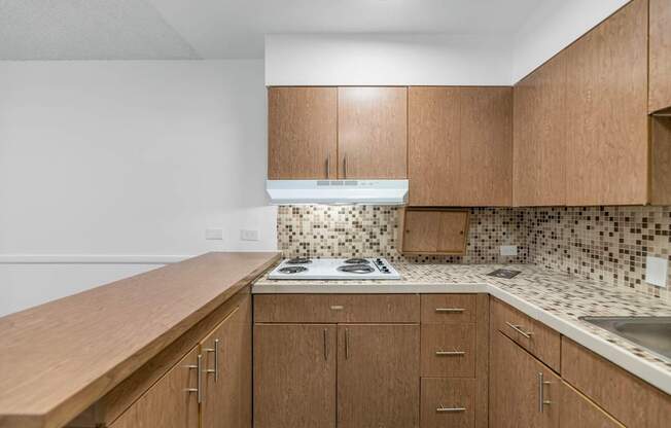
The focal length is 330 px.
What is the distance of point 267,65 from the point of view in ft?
6.86

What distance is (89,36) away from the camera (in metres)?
2.20

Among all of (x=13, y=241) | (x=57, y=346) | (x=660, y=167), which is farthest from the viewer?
(x=13, y=241)

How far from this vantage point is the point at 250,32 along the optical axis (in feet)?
6.91

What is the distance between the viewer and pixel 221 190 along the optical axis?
100.0 inches

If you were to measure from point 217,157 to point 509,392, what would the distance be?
2343mm

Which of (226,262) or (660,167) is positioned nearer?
(660,167)

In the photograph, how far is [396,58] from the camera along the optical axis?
2.10m

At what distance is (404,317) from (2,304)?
2.99 m

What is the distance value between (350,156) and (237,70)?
1198 millimetres

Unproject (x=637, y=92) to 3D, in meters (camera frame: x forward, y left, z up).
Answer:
(1.17, -1.06, 0.43)

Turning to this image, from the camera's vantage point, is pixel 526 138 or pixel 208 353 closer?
pixel 208 353

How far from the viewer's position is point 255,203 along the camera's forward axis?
2529mm

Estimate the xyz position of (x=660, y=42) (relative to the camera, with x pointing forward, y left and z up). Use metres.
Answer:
(1.09, -1.06, 0.56)

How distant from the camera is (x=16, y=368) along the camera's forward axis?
702 millimetres

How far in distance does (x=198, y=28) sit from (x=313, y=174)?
1150 mm

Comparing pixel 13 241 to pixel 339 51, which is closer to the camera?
pixel 339 51

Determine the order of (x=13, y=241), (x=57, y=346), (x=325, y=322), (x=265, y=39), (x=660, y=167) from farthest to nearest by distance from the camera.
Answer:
(x=13, y=241), (x=265, y=39), (x=325, y=322), (x=660, y=167), (x=57, y=346)

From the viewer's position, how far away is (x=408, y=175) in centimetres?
209

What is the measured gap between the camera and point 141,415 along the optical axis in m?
0.86

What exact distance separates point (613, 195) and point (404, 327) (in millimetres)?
1095

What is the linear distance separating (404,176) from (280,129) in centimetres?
84

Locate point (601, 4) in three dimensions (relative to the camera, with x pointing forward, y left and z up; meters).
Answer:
(1.37, -1.09, 0.86)
